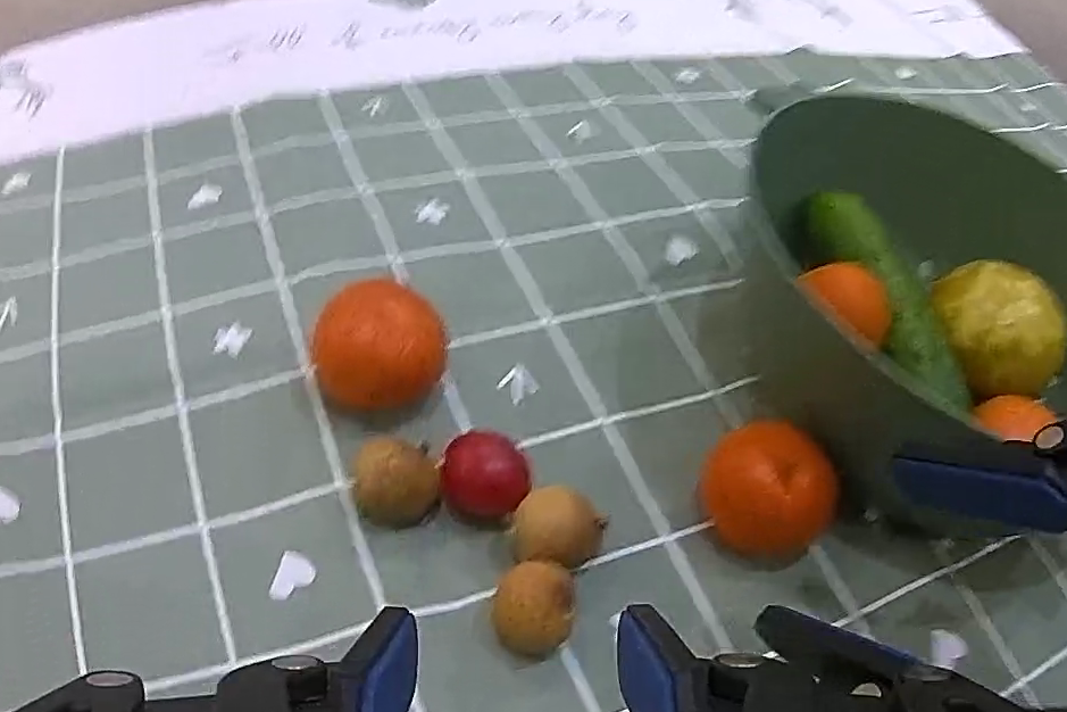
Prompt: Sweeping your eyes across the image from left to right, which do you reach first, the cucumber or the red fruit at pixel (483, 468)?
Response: the red fruit

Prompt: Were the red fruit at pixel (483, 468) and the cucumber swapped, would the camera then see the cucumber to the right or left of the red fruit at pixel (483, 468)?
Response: left

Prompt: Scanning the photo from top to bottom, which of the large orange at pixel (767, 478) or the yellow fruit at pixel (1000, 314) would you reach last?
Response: the large orange

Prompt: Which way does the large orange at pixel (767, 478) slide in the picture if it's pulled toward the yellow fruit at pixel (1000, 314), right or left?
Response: right

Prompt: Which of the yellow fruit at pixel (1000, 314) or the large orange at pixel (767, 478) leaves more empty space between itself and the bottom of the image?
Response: the yellow fruit

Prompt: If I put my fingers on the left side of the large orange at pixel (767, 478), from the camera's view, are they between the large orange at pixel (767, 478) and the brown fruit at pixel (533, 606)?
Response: yes

